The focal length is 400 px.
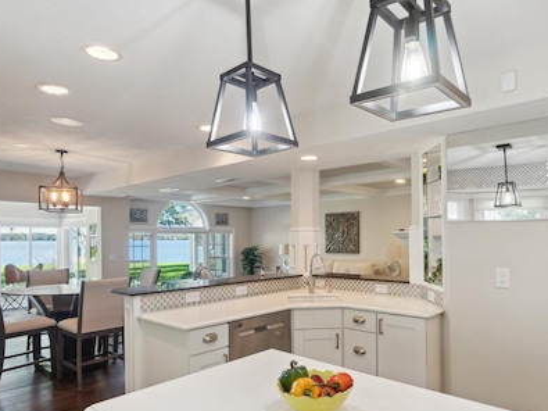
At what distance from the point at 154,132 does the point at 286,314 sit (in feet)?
6.85

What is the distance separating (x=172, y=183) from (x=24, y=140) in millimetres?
1706

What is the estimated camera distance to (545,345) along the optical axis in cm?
216

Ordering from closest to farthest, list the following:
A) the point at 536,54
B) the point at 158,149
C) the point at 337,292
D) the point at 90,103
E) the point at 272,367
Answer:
the point at 272,367 < the point at 536,54 < the point at 90,103 < the point at 337,292 < the point at 158,149

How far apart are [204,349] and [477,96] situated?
227 cm

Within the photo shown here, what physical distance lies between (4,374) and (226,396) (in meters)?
4.08

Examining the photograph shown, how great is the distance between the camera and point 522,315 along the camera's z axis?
2268 millimetres

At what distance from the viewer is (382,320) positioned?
112 inches

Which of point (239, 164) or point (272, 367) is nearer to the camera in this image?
point (272, 367)

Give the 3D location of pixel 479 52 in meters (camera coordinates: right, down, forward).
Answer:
(1.10, -0.81, 2.08)

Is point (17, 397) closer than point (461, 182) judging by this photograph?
No

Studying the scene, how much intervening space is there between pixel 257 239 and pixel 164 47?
908 cm

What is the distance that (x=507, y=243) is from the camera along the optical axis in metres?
2.36

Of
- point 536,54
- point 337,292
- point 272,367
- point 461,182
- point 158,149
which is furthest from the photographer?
point 158,149

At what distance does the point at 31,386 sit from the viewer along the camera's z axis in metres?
3.89

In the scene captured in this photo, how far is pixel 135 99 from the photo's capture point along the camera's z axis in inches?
118

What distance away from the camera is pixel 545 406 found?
215 cm

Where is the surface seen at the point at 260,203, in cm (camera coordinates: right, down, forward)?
(-30, -2, 1017)

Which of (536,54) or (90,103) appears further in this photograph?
(90,103)

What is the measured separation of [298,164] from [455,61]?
9.20 ft

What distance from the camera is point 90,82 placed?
8.96 ft

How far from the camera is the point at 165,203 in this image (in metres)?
9.61

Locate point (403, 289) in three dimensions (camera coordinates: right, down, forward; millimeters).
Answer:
(1141, 742, 3335)
